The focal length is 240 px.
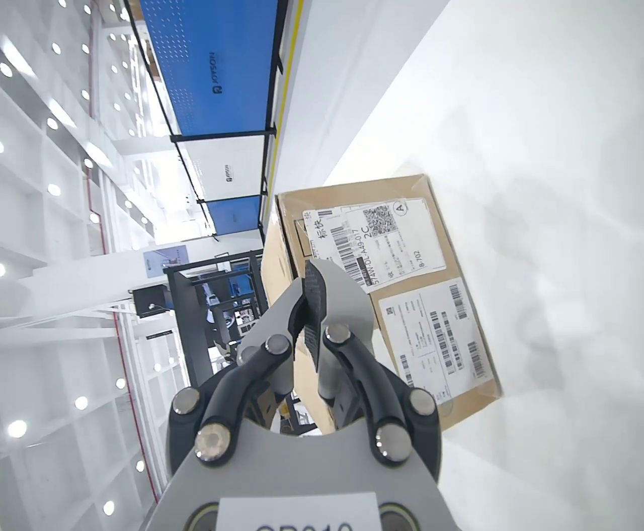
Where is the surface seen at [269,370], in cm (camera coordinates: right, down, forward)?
(-1.4, 3.5, 7.6)

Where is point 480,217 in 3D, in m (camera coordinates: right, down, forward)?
(0.152, -0.038, 0.219)

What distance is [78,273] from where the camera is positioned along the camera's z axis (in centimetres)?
302.3

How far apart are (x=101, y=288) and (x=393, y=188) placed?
13.007 ft

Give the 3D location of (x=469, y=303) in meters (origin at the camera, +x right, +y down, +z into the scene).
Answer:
(0.161, 0.047, 0.249)

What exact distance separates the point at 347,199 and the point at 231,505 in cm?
22.8

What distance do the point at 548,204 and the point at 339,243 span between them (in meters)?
0.161

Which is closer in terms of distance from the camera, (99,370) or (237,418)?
(237,418)

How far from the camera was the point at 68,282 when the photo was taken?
2977 millimetres

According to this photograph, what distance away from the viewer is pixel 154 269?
10.485ft

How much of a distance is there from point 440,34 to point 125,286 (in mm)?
3887

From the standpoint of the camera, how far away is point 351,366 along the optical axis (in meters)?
0.075

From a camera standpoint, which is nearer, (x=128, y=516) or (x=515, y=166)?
(x=515, y=166)

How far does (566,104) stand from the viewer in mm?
138

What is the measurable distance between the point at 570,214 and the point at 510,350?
13.4 centimetres

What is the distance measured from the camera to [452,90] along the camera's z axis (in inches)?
8.30

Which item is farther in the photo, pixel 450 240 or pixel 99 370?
pixel 99 370

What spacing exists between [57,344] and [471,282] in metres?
5.094

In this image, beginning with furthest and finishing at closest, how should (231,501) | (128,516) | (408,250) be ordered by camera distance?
1. (128,516)
2. (408,250)
3. (231,501)

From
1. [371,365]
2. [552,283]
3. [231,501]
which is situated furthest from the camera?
[552,283]

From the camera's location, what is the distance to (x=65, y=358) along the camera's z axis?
337.0 centimetres

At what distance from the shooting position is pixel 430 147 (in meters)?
0.251

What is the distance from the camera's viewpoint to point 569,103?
0.136 metres
